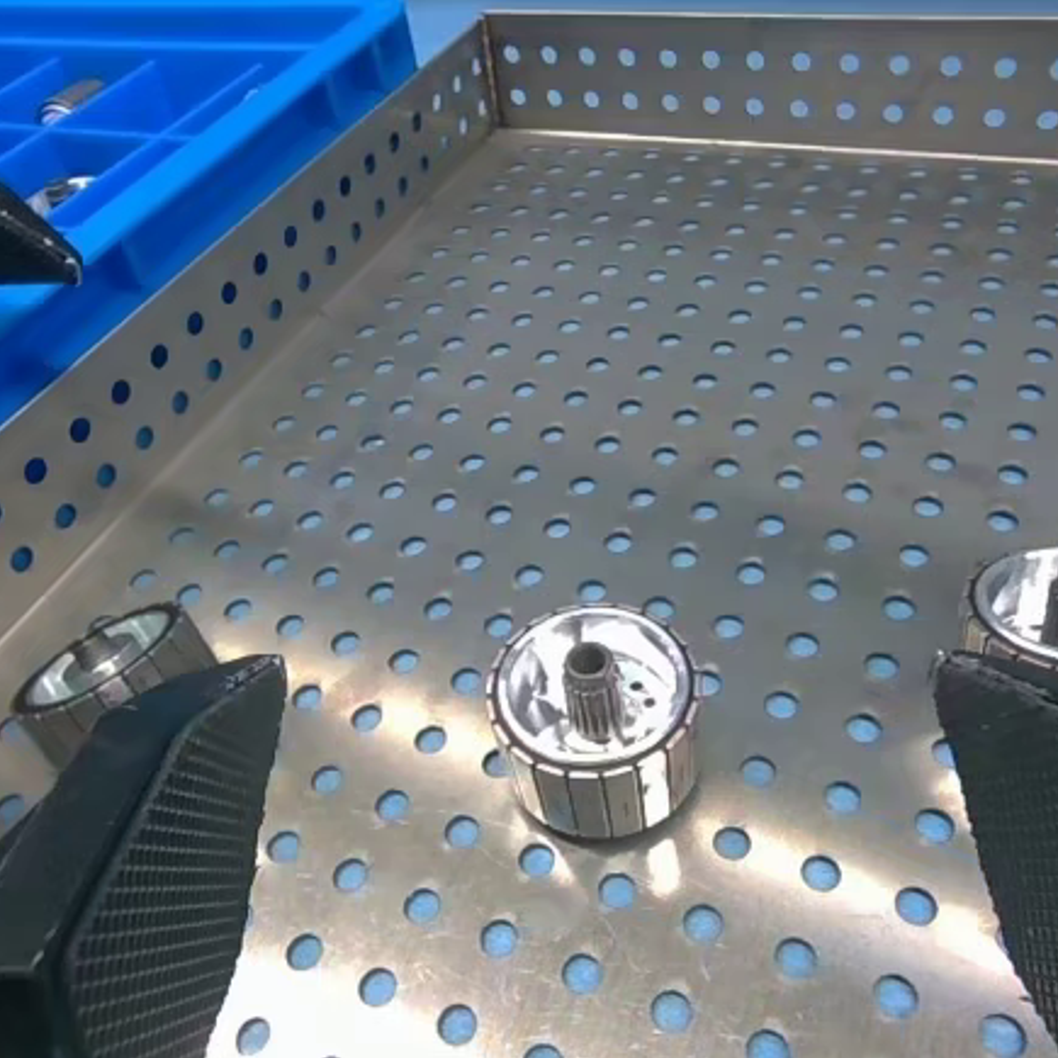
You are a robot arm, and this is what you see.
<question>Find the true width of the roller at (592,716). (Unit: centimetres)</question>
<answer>3.7 cm</answer>
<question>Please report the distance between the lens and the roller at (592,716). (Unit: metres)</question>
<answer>0.174 m</answer>
